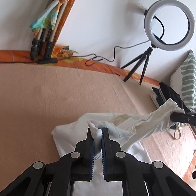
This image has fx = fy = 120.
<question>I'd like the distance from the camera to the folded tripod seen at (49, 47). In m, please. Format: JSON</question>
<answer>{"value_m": 0.333}</answer>
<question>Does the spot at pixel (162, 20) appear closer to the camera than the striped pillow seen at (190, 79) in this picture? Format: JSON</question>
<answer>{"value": true}</answer>
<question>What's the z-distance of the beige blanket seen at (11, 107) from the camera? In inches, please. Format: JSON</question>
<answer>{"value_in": 8.0}</answer>
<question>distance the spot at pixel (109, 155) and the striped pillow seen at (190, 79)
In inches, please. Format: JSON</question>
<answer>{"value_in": 37.4}</answer>
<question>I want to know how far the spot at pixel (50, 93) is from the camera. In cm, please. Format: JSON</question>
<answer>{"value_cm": 27.8}</answer>
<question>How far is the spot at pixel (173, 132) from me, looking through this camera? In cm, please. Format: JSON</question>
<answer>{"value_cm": 43.0}</answer>
